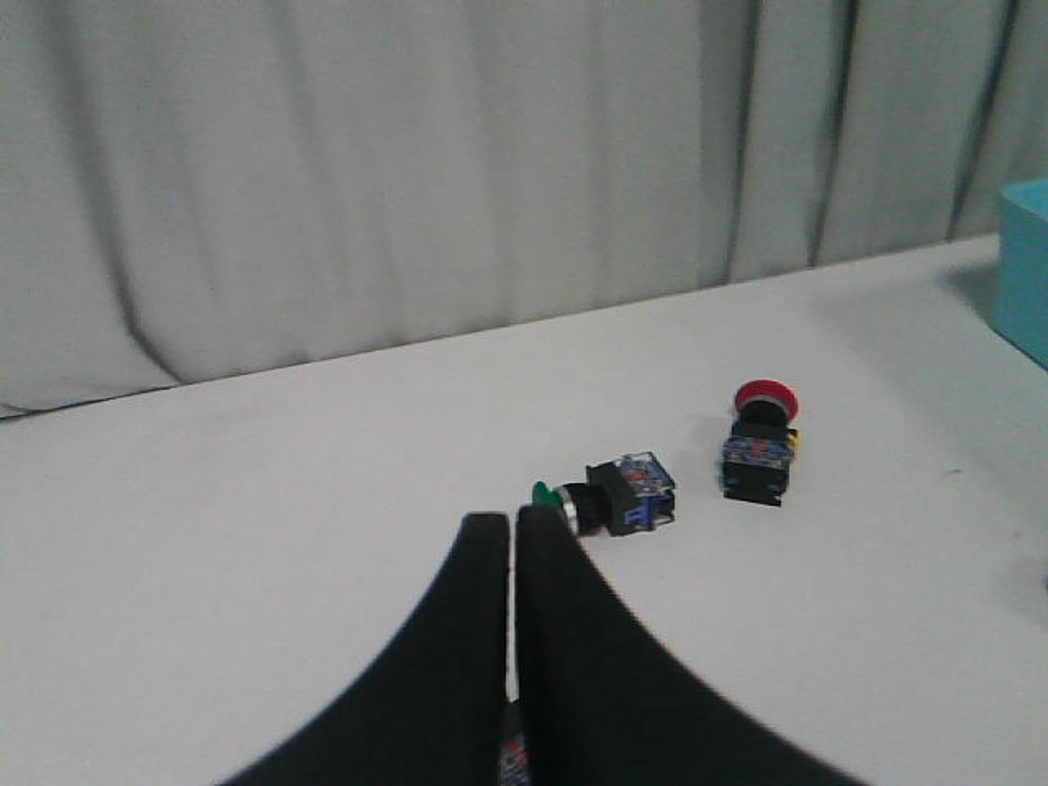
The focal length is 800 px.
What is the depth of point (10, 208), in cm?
51.2
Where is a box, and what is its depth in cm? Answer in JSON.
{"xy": [1020, 315], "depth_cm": 55.4}
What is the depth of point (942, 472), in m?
0.475
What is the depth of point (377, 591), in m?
0.442
